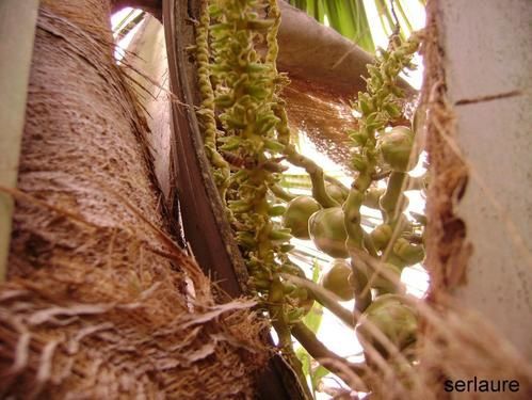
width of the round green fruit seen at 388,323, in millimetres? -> 43
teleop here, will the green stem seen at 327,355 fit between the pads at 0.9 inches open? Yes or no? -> Yes
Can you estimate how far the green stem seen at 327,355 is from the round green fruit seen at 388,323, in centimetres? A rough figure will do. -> 8
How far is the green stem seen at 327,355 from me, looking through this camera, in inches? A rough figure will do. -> 30
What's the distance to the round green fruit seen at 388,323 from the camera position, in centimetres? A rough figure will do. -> 70
